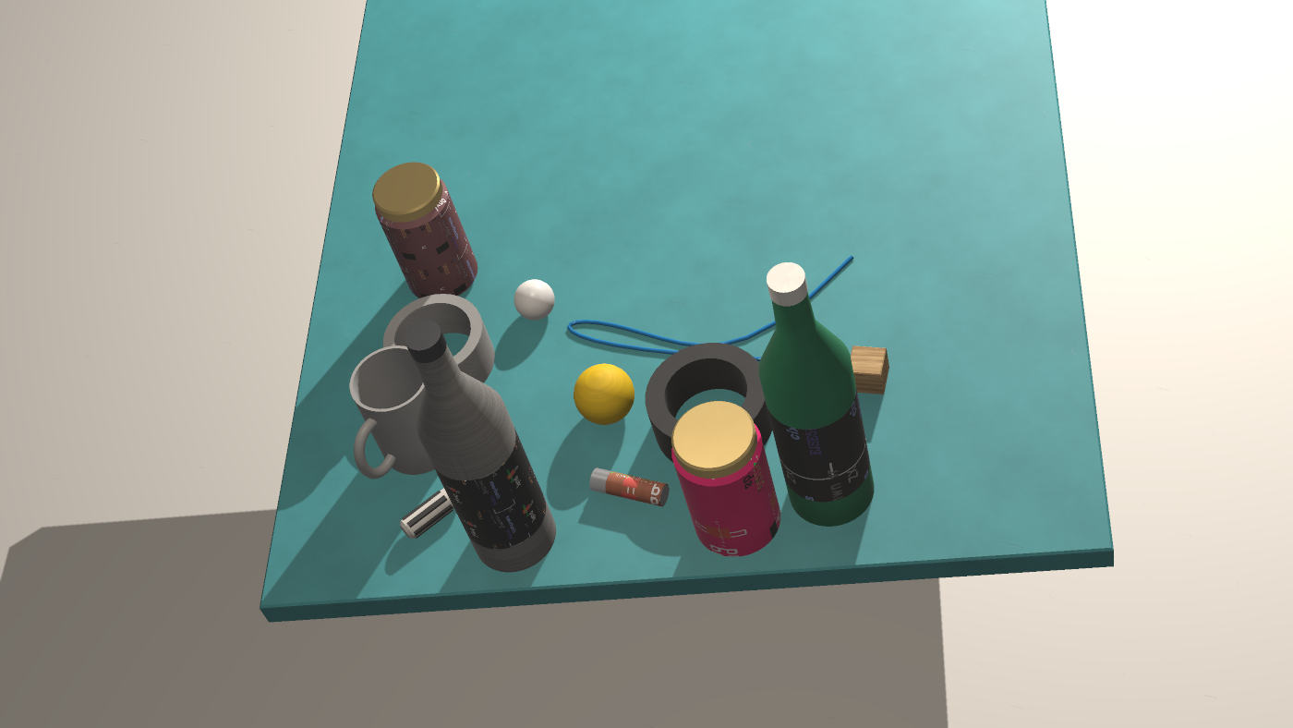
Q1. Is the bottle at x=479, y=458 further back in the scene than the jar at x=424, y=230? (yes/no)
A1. No.

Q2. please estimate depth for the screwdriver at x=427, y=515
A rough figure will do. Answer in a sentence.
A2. It's roughly 1.8 m from the lens.

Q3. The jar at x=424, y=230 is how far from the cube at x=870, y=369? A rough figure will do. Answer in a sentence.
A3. It's about 0.4 m.

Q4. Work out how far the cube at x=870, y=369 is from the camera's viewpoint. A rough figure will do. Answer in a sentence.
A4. I'd say 1.8 m.

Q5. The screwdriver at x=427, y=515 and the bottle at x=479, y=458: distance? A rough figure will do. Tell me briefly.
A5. Roughly 0.2 m in a straight line.

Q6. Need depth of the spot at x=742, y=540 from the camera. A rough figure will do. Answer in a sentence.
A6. It's roughly 1.7 m from the lens.

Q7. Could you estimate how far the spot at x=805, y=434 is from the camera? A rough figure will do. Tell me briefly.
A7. About 1.6 m.

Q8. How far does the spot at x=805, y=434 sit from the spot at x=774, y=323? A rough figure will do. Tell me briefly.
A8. Around 0.3 m.

